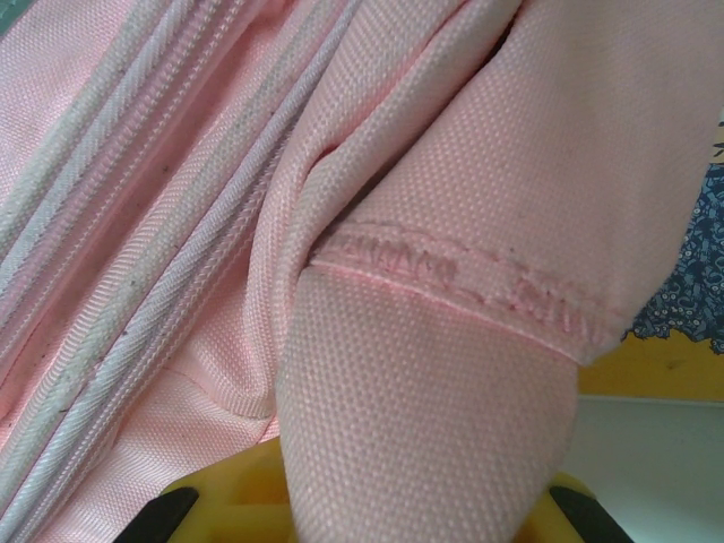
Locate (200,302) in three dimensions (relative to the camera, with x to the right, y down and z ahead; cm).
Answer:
(-3.6, 0.6, 10.1)

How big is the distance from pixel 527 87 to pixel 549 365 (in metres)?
0.041

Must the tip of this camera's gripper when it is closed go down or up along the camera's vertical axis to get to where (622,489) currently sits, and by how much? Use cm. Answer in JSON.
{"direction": "down", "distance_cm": 3.4}

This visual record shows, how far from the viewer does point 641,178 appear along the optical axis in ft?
0.232

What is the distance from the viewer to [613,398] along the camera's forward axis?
0.493ft

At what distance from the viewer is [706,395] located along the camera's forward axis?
0.452 feet

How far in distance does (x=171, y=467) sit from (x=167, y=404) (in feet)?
0.052

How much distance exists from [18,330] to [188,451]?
0.170ft

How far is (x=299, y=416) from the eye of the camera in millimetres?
62

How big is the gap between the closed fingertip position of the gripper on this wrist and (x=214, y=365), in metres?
0.041

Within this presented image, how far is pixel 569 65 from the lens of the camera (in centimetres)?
6.8

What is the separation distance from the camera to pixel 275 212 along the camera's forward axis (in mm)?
79

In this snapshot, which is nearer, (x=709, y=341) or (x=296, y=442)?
(x=296, y=442)

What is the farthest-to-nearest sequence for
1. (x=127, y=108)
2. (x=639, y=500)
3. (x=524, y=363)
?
(x=639, y=500)
(x=127, y=108)
(x=524, y=363)

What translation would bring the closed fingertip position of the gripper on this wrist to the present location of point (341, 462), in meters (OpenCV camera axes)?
(-0.005, -0.011, -0.036)

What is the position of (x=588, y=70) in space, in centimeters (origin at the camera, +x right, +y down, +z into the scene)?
(3.6, -3.2, 6.9)

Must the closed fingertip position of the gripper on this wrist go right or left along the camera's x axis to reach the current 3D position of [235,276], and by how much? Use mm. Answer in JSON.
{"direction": "left", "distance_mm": 30}

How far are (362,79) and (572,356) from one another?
5.2 cm

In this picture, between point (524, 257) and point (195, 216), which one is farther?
point (195, 216)

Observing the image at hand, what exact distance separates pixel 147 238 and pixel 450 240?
0.231 feet

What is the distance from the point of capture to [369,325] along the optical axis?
61 millimetres

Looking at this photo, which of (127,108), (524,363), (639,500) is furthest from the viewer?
(639,500)

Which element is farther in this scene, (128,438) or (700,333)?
(700,333)

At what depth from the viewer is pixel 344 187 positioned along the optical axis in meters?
0.070

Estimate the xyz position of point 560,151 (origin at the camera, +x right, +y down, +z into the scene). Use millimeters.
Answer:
(30, -19, 67)

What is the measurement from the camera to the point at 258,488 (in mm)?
65
